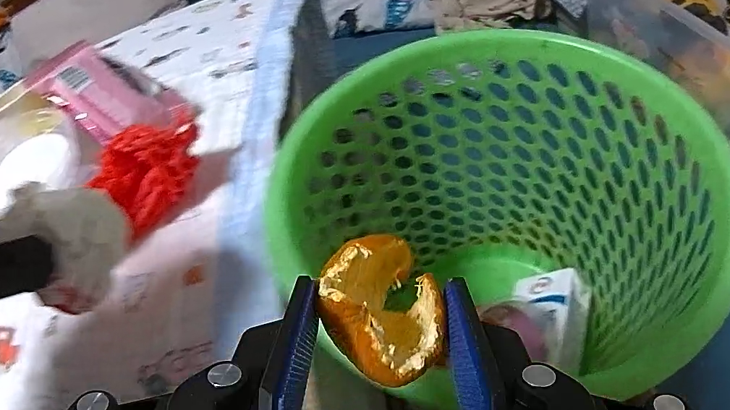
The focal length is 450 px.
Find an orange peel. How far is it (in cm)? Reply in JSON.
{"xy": [384, 325], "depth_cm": 10.6}
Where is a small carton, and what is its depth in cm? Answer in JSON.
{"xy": [549, 304], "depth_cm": 35.1}
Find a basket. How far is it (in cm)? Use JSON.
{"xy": [511, 201], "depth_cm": 40.8}
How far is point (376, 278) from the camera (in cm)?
11.4
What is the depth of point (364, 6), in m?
1.079
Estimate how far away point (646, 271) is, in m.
0.279
